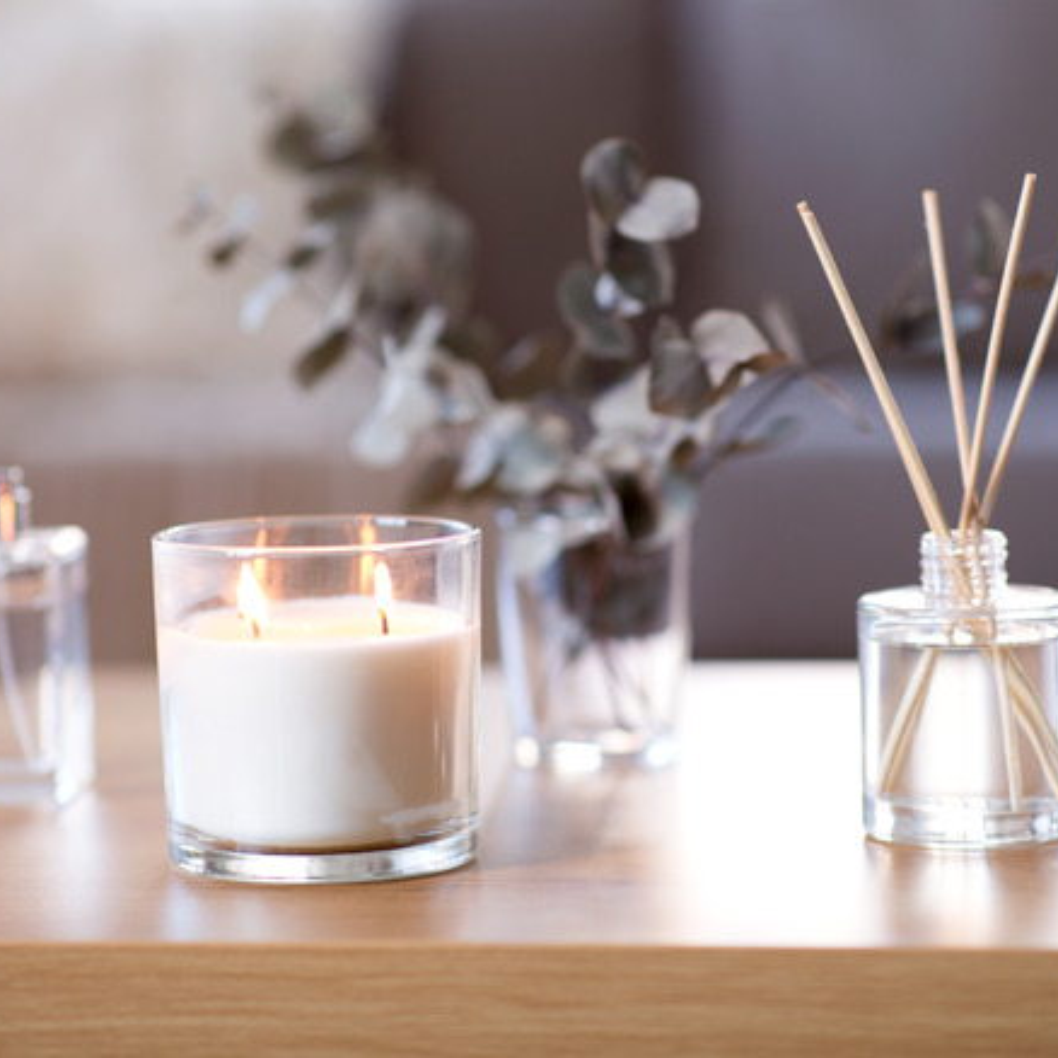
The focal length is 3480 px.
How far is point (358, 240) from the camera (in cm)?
129.5
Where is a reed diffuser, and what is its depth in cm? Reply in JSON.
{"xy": [967, 614], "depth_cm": 102.8}
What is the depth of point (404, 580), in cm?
101.5
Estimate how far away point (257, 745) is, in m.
1.00
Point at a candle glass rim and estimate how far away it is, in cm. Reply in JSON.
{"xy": [315, 549], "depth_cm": 100.9}
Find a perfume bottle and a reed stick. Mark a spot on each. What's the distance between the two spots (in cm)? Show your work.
Perfume bottle: at (3, 655), depth ≈ 119.0 cm
Reed stick: at (972, 450), depth ≈ 105.9 cm
Difference in the image plane ≈ 32.2 cm
Depth difference = 119.0 - 105.9 = 13.1 cm
Total distance = sqrt(difference in the image plane^2 + depth difference^2) = sqrt(32.2^2 + 13.1^2) = 34.8 cm
